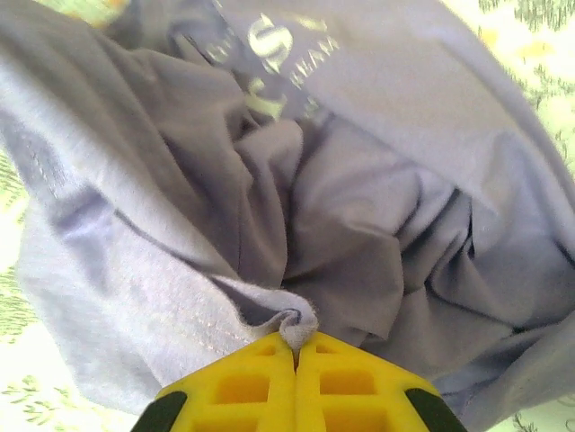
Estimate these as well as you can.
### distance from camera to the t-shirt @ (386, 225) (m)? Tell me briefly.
Maybe 0.156 meters.

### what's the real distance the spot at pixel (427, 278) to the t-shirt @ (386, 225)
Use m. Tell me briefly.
approx 0.032 meters

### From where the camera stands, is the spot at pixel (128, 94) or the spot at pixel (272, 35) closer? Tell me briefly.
the spot at pixel (128, 94)

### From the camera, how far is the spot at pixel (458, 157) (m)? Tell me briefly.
The depth is 0.143 meters.

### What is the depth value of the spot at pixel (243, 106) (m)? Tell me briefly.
0.192 meters or so.

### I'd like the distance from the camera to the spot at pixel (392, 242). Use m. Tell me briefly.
The spot at pixel (392, 242) sits about 0.151 meters away.

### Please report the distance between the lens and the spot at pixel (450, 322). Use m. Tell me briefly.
About 0.151 meters.

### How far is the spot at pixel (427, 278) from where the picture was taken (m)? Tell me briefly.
It's about 0.161 meters away.

